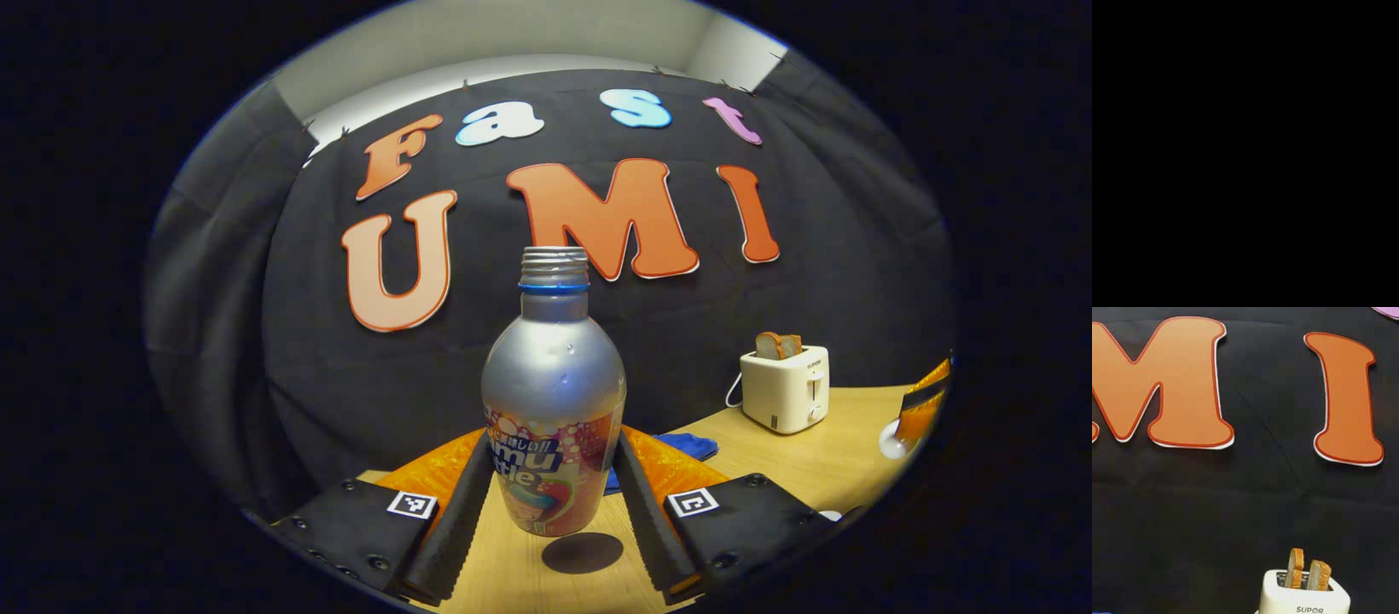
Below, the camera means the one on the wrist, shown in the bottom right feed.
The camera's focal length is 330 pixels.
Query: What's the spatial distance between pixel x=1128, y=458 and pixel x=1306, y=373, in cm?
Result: ~39.1cm.
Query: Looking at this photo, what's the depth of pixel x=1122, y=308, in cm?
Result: ~61.1cm.
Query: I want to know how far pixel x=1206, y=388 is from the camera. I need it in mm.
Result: ~586mm.
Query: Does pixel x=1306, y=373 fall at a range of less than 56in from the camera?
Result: Yes.
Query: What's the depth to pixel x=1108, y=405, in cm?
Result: ~56.8cm.
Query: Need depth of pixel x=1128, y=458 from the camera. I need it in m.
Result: ~0.563m.
